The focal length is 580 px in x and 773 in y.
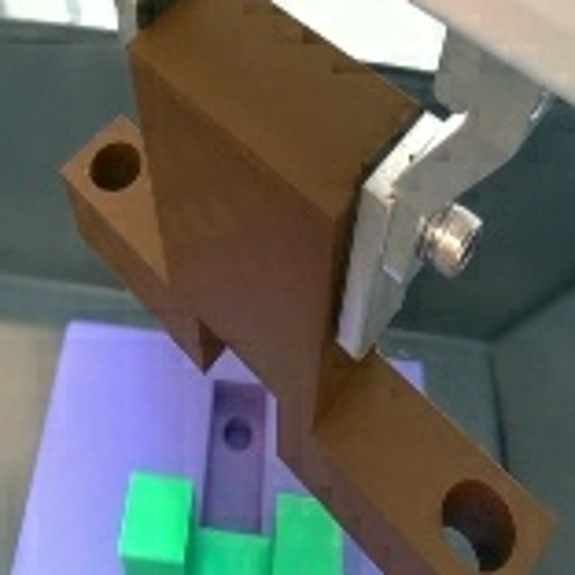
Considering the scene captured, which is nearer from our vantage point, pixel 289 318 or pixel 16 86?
pixel 289 318

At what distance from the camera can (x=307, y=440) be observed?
16.9 cm

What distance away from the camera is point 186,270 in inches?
6.57

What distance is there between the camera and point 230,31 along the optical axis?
0.434ft

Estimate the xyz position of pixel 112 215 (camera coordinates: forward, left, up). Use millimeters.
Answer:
(204, 63, 19)

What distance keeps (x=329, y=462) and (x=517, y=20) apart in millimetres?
115

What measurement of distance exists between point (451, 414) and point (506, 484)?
26.7 cm

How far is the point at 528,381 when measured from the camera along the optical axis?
41.6 centimetres

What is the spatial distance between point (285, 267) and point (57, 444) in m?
0.245

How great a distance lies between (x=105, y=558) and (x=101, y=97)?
21.3 centimetres

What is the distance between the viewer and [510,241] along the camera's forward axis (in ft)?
1.364

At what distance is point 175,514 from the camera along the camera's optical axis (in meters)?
0.256

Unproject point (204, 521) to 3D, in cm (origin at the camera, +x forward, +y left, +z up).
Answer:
(33.0, 4.9, -10.4)

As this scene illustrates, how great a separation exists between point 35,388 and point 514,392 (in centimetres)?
34.1

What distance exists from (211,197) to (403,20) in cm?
33.6

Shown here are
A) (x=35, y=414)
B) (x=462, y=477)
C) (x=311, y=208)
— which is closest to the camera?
(x=311, y=208)

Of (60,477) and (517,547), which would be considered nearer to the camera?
(517,547)

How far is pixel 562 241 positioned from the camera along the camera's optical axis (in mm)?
411

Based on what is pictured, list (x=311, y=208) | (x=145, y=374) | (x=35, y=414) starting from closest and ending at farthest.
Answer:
(x=311, y=208) < (x=145, y=374) < (x=35, y=414)

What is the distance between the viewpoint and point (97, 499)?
308mm

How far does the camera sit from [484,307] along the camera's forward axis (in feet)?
1.454

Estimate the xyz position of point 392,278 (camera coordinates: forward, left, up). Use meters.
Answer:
(0.119, -0.021, 0.001)

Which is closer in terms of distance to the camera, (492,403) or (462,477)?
(462,477)
